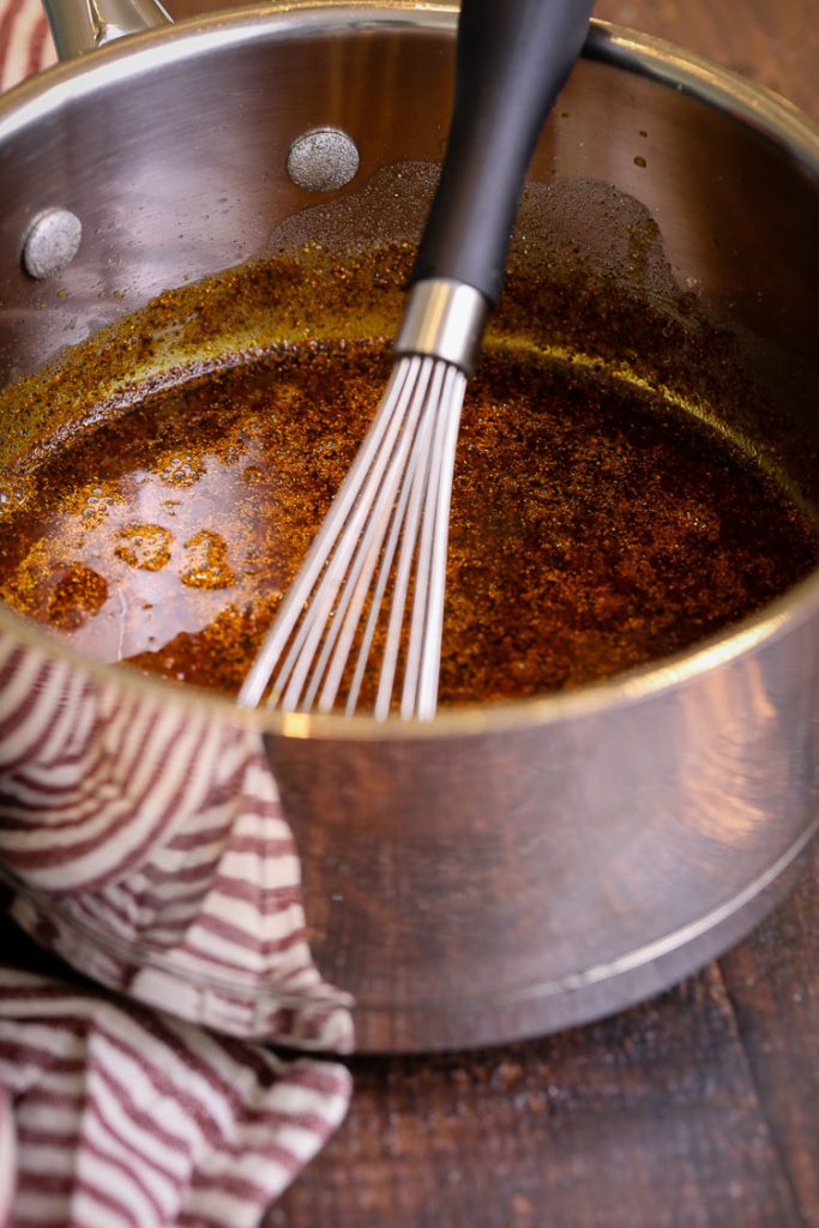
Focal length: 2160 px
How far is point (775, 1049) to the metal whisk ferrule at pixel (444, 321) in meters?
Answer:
0.189 m
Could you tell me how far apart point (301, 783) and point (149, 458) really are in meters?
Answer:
0.262 m
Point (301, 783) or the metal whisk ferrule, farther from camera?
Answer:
the metal whisk ferrule
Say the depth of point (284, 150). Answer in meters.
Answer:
0.685 m
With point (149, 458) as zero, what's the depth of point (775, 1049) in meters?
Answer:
-0.170 m
